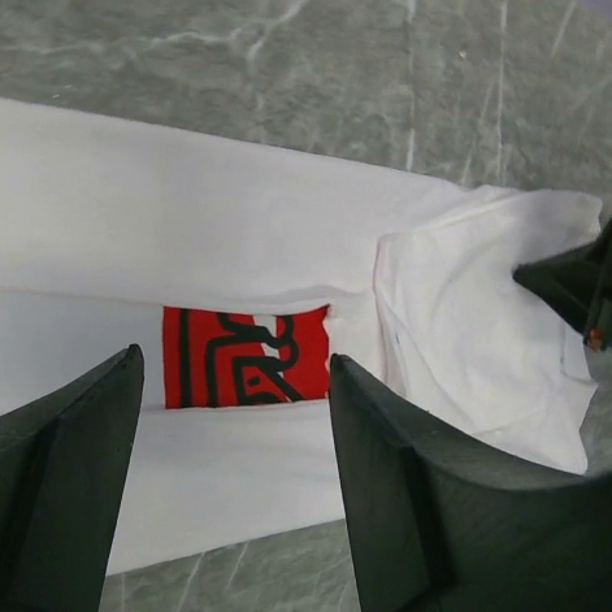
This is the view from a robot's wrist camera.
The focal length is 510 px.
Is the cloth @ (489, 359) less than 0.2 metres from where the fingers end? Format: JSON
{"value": false}
